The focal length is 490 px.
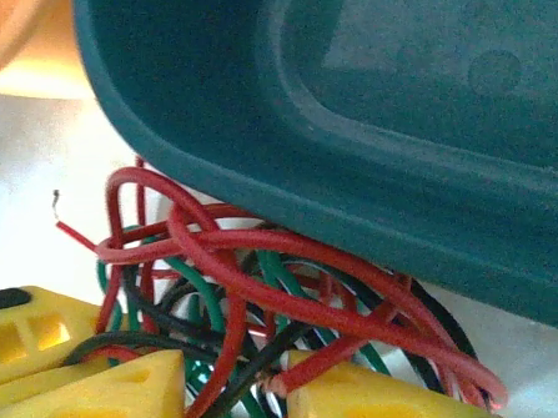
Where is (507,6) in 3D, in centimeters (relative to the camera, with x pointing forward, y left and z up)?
(12.6, -5.7, 5.1)

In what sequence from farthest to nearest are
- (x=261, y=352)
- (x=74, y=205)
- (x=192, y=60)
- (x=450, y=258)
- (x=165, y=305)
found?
(x=74, y=205), (x=165, y=305), (x=192, y=60), (x=261, y=352), (x=450, y=258)

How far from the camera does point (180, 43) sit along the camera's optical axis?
12.2 centimetres

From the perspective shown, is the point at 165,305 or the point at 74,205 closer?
the point at 165,305

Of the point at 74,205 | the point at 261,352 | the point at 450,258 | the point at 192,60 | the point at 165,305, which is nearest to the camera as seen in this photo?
the point at 450,258

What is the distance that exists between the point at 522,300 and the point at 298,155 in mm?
82

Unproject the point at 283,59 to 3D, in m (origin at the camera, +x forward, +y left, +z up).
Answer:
(0.151, -0.001, 0.046)

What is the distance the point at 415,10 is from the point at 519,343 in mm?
90

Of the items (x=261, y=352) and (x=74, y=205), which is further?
(x=74, y=205)

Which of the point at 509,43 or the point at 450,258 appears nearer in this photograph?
the point at 450,258

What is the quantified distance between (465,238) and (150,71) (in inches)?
2.93

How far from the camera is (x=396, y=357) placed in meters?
0.137

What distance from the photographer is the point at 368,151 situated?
141 millimetres

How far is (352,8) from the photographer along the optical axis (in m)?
0.142

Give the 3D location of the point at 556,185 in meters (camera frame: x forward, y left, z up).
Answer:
(0.122, -0.066, 0.006)

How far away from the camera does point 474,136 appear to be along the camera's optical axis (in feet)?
0.424

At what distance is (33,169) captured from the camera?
0.199 m

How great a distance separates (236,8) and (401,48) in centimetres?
4.8

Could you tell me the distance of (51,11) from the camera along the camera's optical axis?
0.362 feet

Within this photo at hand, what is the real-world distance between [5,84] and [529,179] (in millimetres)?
143

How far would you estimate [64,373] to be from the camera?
12.8 cm

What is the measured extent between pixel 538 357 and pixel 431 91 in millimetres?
71

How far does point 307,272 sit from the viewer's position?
13.0cm
